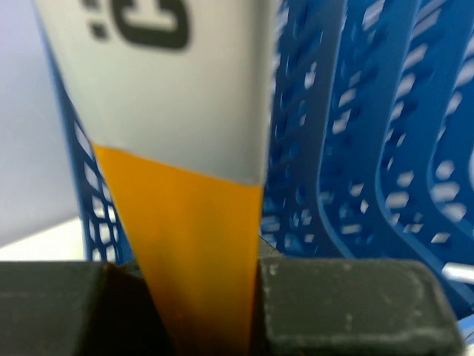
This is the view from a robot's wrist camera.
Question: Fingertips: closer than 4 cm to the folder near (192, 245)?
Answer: No

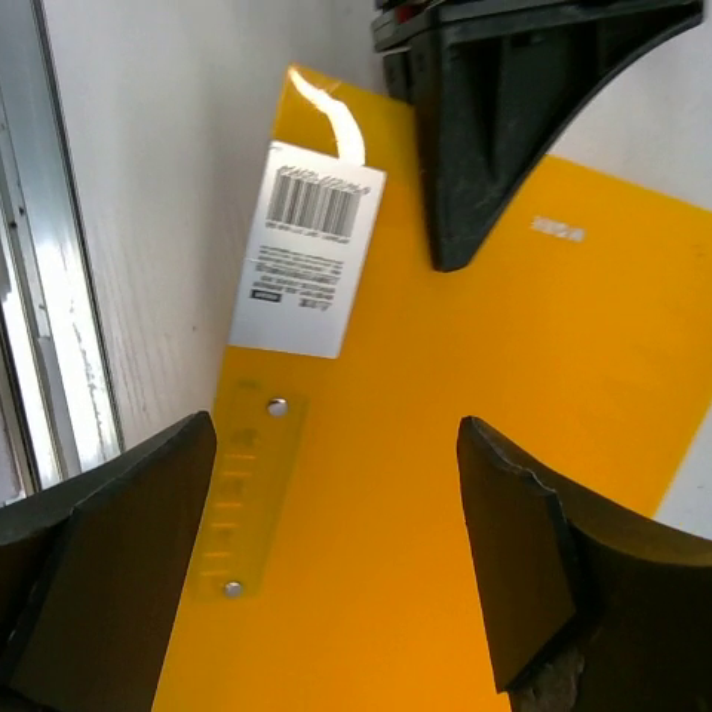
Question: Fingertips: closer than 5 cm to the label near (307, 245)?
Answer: No

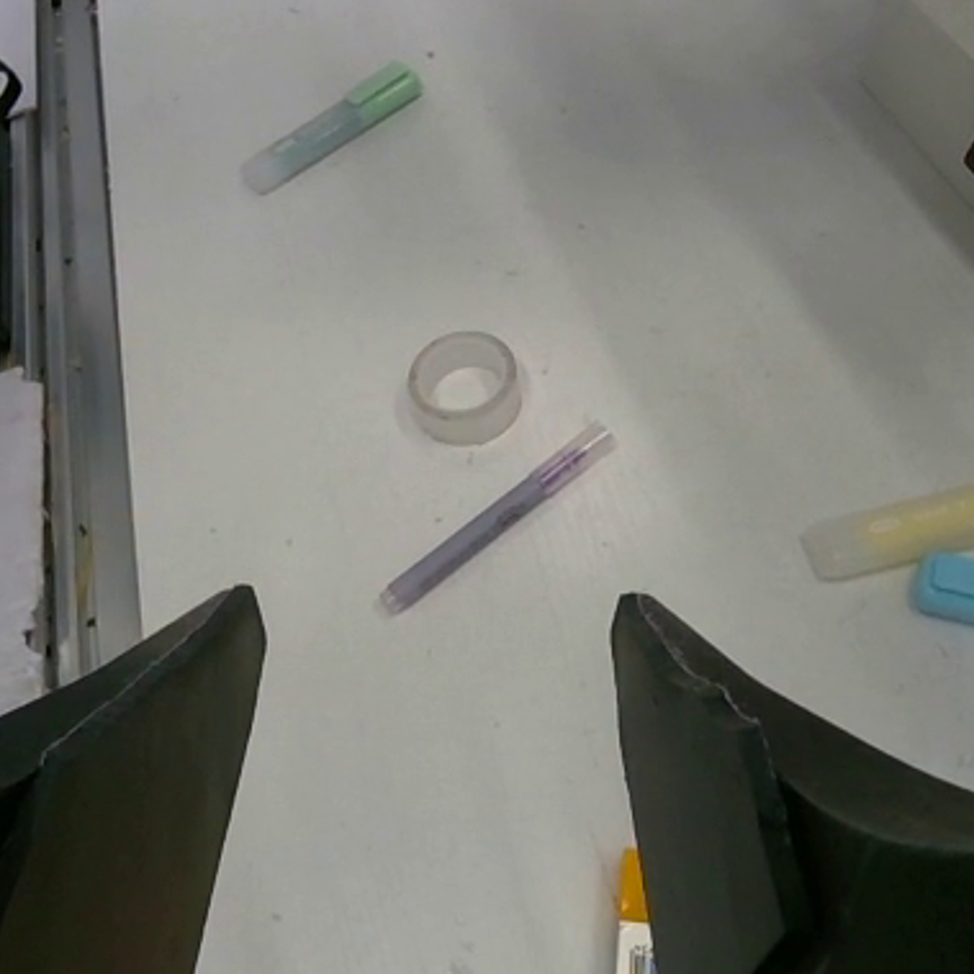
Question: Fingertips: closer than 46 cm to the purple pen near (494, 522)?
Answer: Yes

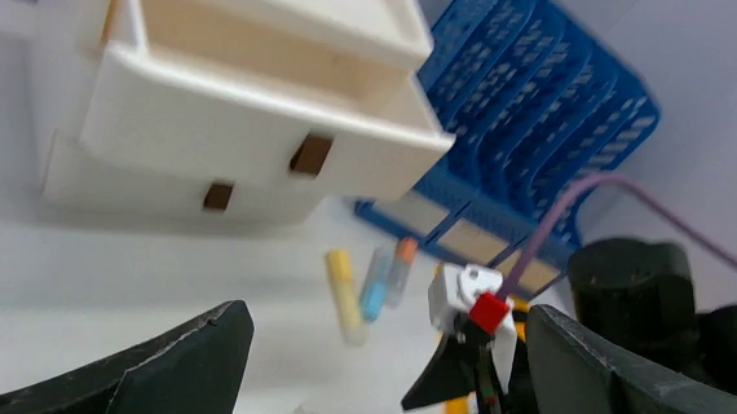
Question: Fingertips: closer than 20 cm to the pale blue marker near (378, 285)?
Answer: No

